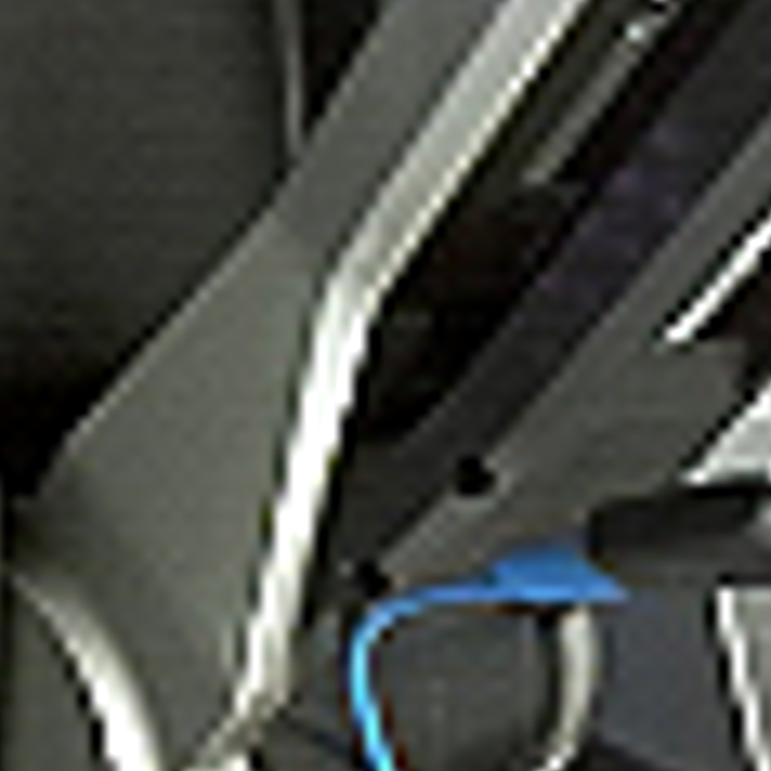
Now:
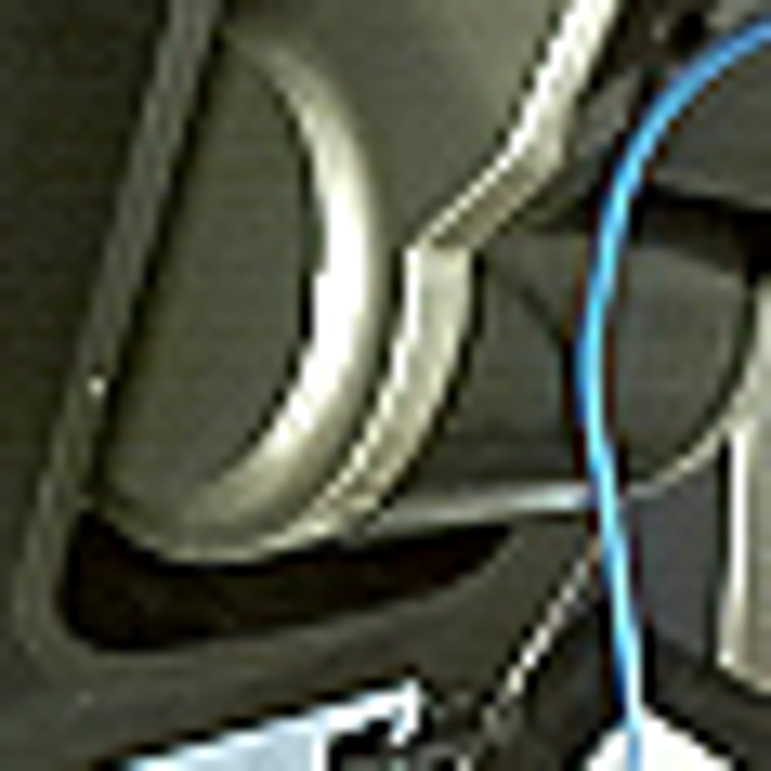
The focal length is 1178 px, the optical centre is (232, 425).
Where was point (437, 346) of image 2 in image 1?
out of view
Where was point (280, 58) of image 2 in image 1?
[57, 604]
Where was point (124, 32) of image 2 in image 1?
out of view
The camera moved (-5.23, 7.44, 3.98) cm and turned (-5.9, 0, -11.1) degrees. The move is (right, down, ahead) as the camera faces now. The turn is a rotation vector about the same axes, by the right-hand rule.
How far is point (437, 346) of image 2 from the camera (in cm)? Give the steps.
Same point in image 1: out of view, so can't triangulate
Estimated depth ≈ 21.8 cm
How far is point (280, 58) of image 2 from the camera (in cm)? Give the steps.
Same point in image 1: (57, 604)
Lens distortion: small
Corrected for the turn = (57, 604) rotated by (5.9, 0, 11.1) degrees = (39, 446)
Parallax in y = 446 - 58 = 388 px
Pixels from centre = 446 - 425 = 21 px
Depth = (focal length · move down - pixels from centre · move ahead) / parallax = (1178 · 7.44 - 21 · 3.98) / 388 = (8764.32 - 83.58) / 388 = 8680.74 / 388 = 22.4 cm
